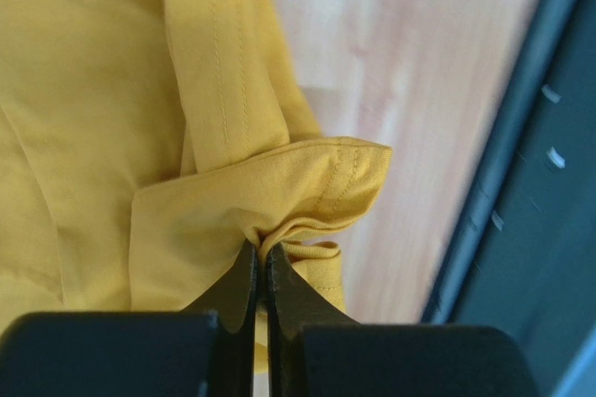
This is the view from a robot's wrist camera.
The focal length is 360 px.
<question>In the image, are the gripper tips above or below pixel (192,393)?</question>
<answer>Above.</answer>
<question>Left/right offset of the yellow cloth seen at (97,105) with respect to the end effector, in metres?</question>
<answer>Left 0.068 m.</answer>
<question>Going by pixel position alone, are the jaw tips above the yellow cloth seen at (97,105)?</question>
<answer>No.</answer>
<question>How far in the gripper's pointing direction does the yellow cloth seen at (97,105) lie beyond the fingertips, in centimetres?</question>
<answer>4.2 cm.</answer>
